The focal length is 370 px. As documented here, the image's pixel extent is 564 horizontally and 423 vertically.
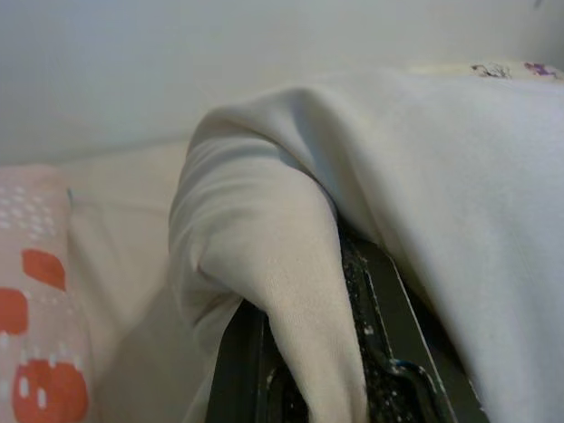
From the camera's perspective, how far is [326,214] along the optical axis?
82 millimetres

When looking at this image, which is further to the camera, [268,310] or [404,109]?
[404,109]

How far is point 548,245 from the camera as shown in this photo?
0.066 m

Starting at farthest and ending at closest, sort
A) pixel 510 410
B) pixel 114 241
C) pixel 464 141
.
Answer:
1. pixel 114 241
2. pixel 464 141
3. pixel 510 410

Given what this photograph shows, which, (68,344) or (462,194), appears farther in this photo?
(68,344)

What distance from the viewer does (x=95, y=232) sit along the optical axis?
2.031 feet

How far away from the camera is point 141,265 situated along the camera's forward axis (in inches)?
22.25

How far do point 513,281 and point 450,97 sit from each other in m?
0.054

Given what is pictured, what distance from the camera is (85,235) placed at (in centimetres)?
61.5

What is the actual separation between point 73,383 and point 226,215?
376 millimetres

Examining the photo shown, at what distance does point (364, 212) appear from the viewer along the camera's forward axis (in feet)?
0.268

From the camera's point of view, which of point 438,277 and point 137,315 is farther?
point 137,315

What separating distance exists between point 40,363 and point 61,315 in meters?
0.067

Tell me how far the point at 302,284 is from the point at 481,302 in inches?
1.18

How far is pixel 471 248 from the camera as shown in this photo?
2.62 inches

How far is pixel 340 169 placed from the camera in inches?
3.55

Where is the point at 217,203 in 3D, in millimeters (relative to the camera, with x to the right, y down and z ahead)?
(-17, -2, 99)

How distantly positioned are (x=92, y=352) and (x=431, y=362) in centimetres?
49.6

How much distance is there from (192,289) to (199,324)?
1.4 centimetres

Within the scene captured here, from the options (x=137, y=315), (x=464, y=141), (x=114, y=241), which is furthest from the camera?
(x=114, y=241)

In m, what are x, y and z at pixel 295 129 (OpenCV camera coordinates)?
(0.004, -0.024, 0.106)

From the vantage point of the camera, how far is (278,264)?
0.214ft

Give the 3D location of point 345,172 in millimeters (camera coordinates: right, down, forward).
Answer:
(15, -9, 89)
